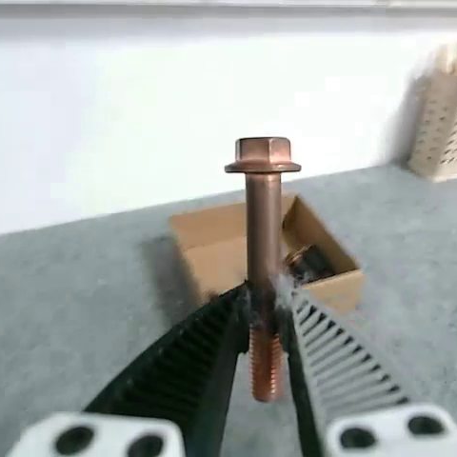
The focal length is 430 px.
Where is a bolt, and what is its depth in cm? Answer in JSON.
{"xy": [263, 229], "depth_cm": 12.1}
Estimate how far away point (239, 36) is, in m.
0.47
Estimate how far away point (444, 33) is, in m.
0.59
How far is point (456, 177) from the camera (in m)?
0.68
